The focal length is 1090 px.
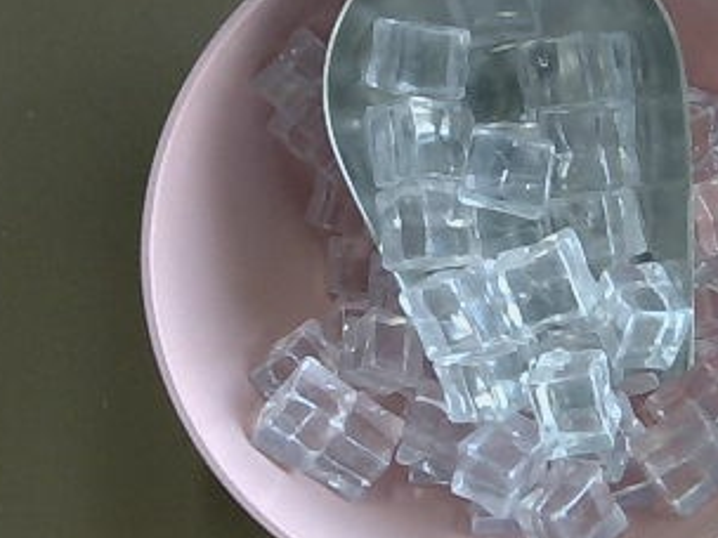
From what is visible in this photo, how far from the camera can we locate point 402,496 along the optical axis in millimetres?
339

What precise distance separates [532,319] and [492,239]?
0.082 feet

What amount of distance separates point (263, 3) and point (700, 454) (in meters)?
0.177

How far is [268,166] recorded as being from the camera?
1.157 ft

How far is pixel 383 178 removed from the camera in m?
0.309

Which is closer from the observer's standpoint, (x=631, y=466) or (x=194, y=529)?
(x=631, y=466)

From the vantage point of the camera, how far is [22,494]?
1.329 ft

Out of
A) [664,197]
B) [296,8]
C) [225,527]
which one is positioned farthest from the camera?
[225,527]

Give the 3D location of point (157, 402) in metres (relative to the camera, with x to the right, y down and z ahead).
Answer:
(-0.072, 0.048, 0.402)

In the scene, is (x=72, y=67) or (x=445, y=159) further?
(x=72, y=67)

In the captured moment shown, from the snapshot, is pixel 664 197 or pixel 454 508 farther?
pixel 454 508

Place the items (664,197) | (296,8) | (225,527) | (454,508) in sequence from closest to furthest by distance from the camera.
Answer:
(664,197) < (296,8) < (454,508) < (225,527)

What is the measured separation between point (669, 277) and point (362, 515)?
0.384 feet

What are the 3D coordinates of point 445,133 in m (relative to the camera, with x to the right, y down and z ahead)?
(0.024, -0.038, 0.307)

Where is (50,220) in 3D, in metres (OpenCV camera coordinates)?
(-0.111, -0.017, 0.407)

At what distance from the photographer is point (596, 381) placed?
29.7 centimetres

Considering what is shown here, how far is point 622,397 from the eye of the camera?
0.305m

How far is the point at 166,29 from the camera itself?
406 millimetres

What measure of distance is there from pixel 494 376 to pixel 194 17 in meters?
0.185

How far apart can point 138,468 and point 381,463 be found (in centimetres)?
11.1

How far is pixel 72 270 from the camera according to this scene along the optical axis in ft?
1.333

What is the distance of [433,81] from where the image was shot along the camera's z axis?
30.7 centimetres

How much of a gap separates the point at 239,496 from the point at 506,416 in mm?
77
